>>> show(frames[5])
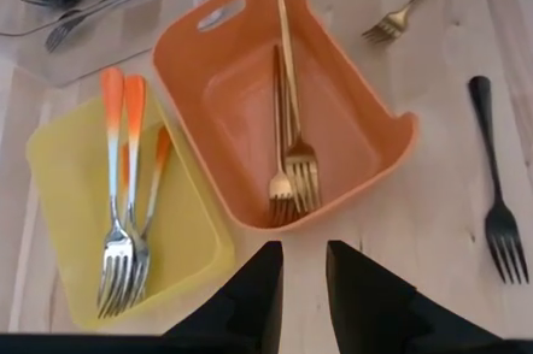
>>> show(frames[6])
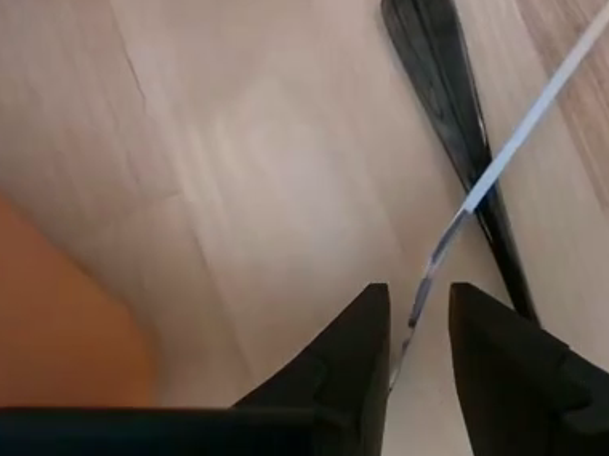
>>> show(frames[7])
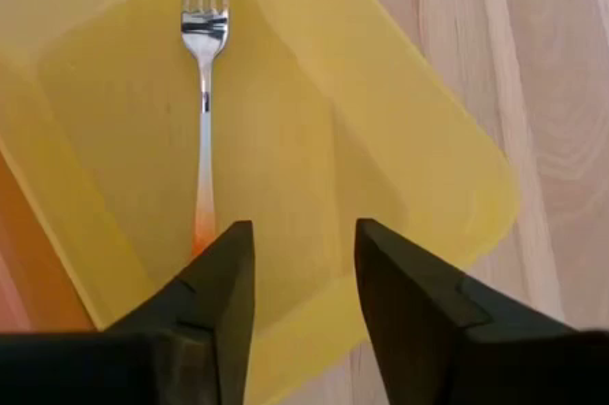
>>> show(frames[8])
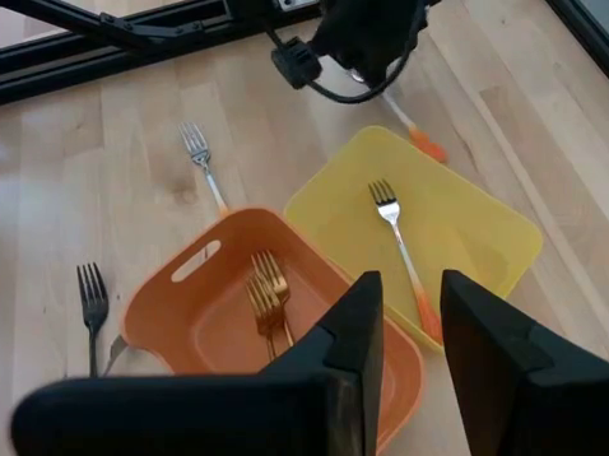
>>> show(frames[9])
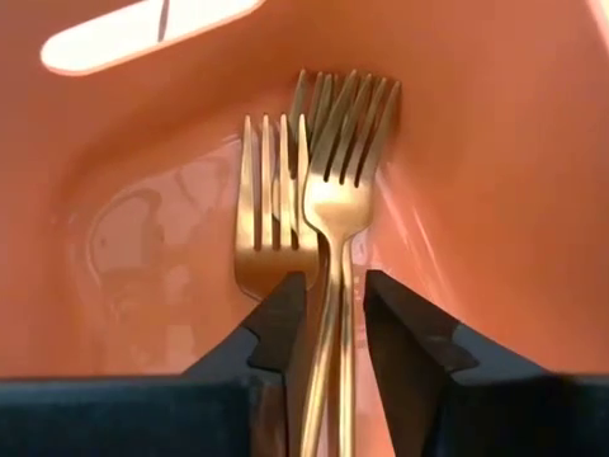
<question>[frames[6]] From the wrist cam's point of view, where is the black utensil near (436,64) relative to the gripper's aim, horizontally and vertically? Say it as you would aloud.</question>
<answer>Right zero inches and up two inches.</answer>
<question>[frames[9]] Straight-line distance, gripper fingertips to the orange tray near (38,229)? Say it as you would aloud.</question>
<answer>Three inches.</answer>
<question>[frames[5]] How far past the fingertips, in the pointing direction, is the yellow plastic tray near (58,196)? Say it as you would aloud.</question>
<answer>Nine inches.</answer>
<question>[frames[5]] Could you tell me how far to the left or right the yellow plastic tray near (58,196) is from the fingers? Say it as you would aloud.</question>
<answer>Left eight inches.</answer>
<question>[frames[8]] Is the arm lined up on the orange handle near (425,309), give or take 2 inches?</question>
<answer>Nope.</answer>
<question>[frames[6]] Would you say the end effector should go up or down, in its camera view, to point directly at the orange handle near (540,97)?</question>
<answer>Up.</answer>
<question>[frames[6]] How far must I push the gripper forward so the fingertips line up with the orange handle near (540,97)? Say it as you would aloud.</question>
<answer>One inch.</answer>
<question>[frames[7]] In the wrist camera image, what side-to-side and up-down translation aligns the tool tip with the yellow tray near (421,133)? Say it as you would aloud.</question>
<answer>Right three inches and up zero inches.</answer>
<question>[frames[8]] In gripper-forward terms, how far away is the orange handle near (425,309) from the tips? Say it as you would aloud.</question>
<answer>Nine inches.</answer>
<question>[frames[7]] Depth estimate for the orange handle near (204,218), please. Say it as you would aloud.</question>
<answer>Eight inches.</answer>
